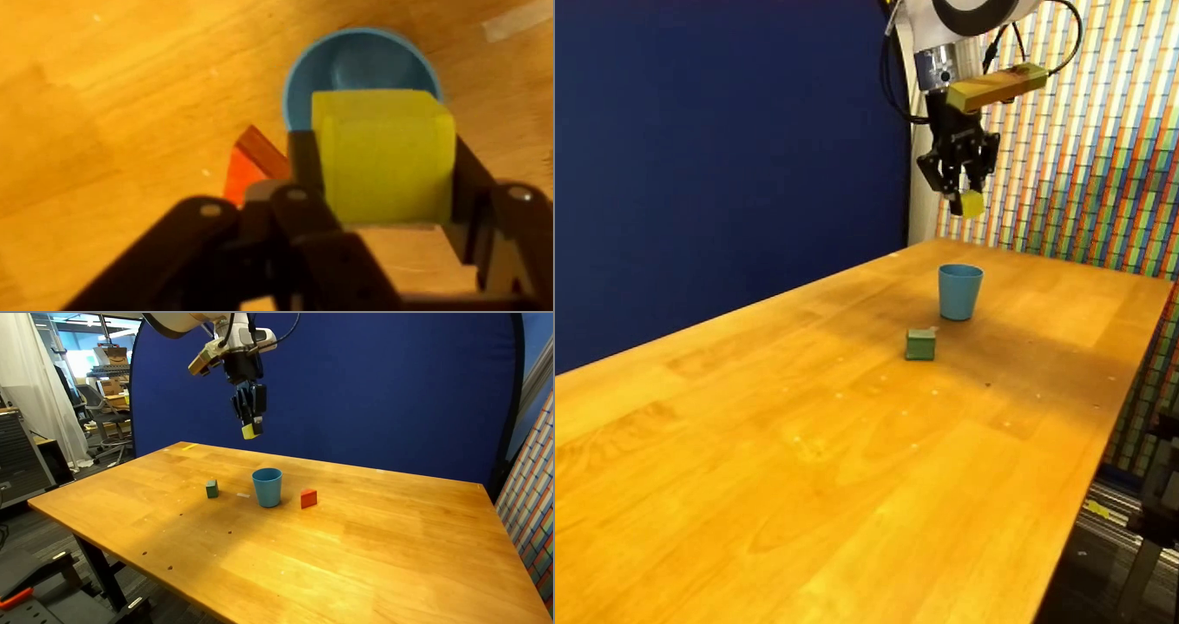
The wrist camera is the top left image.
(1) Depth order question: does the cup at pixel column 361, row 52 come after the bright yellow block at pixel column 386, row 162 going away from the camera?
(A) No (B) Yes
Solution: B
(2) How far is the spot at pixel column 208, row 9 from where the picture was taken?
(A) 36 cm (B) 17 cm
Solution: A
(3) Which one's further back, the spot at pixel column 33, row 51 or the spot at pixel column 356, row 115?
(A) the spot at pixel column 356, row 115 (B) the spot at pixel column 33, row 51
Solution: B
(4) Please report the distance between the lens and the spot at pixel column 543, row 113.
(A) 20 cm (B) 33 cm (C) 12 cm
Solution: B
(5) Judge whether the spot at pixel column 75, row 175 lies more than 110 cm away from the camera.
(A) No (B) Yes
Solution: A
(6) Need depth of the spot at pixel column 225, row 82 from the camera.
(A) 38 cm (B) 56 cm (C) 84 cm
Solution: A
